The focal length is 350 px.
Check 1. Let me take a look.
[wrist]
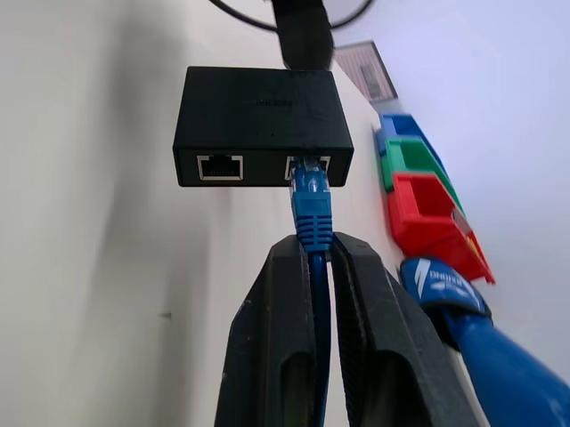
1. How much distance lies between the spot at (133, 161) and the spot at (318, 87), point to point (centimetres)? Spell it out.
eleven centimetres
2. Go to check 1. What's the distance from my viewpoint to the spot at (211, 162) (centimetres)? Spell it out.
eleven centimetres
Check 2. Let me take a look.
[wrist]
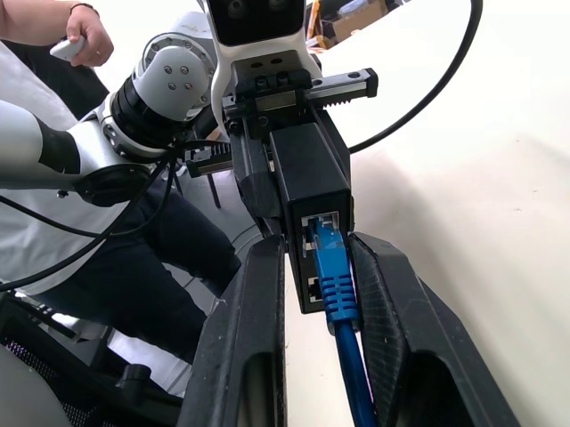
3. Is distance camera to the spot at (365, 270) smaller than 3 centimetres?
no
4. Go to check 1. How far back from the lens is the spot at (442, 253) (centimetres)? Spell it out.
forty-nine centimetres
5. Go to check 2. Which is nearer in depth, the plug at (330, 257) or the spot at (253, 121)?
the plug at (330, 257)
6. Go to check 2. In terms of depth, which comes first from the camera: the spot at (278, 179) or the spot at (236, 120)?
the spot at (278, 179)
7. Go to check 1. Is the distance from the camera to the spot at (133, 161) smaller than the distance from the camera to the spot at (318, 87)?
no
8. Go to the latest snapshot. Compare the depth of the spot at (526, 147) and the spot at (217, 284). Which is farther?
the spot at (217, 284)
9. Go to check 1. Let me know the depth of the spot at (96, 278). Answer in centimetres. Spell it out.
fourteen centimetres
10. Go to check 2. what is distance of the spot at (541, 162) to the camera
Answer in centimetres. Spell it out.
twenty-four centimetres
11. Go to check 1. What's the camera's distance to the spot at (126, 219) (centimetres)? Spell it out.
seventeen centimetres
